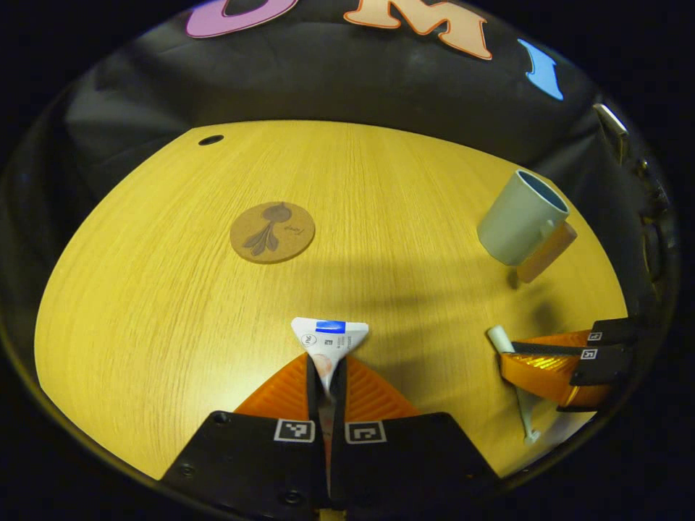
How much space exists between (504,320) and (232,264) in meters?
0.255

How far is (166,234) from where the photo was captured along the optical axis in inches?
7.45

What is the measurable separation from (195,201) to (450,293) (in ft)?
0.977

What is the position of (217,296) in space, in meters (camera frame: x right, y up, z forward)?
(-0.102, -0.032, 0.160)

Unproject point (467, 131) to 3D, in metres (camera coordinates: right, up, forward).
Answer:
(0.320, 0.382, 0.458)

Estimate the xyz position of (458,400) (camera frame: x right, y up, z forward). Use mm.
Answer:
(84, -116, 127)

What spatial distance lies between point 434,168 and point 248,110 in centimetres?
44.9

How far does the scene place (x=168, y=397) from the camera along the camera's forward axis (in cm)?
9.8

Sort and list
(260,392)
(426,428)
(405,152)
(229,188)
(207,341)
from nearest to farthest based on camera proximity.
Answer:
(426,428) → (260,392) → (207,341) → (229,188) → (405,152)

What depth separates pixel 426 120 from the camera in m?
0.452

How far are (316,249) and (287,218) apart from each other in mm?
52

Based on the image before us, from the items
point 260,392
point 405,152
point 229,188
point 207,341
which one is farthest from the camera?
point 405,152

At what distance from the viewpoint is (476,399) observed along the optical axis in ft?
0.416

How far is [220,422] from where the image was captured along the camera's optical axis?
0.058m

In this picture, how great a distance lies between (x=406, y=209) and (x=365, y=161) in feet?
0.449

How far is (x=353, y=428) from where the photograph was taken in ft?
0.210

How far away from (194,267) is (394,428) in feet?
0.650

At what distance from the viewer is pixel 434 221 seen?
25.2cm

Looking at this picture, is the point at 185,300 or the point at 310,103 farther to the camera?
the point at 310,103

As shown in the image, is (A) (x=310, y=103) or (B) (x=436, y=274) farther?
(A) (x=310, y=103)

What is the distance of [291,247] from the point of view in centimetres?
19.9

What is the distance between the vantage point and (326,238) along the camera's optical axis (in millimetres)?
213

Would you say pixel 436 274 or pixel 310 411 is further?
pixel 436 274
